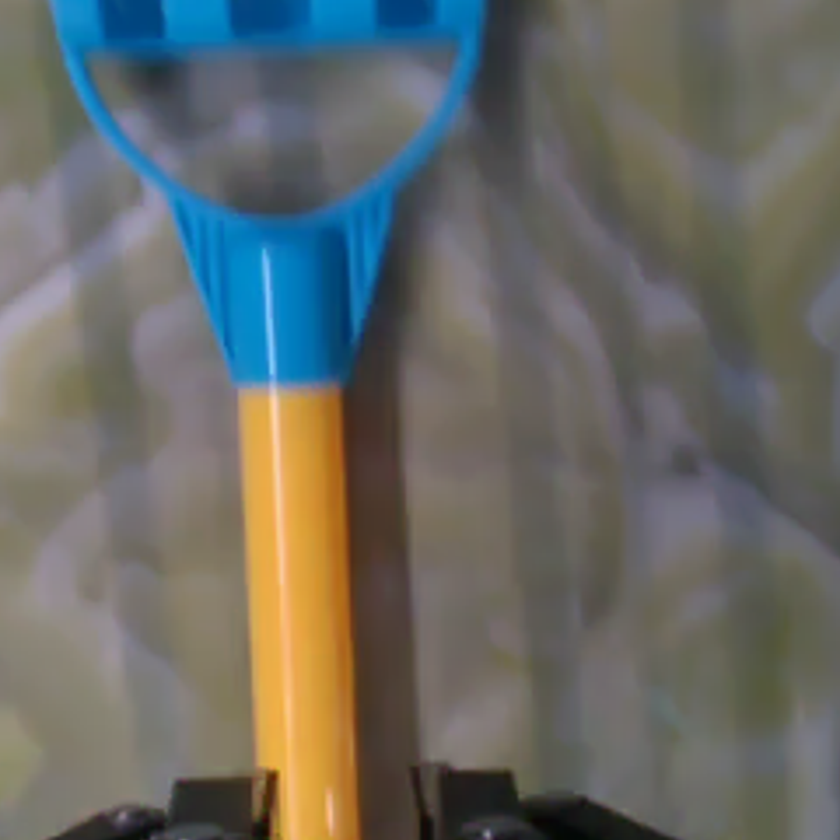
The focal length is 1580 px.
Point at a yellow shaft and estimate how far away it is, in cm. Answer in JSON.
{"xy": [288, 414], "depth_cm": 28.7}
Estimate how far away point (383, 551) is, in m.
0.312
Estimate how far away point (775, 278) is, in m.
0.305
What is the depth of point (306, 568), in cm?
29.2
